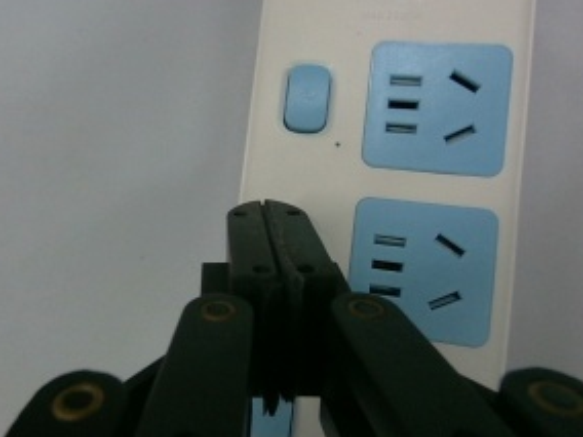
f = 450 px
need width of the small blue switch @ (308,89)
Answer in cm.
1.1 cm

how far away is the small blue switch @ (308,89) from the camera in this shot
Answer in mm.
120 mm

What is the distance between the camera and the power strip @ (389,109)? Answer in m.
0.117 m

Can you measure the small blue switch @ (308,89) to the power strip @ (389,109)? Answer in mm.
22 mm

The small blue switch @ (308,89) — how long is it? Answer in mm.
19 mm

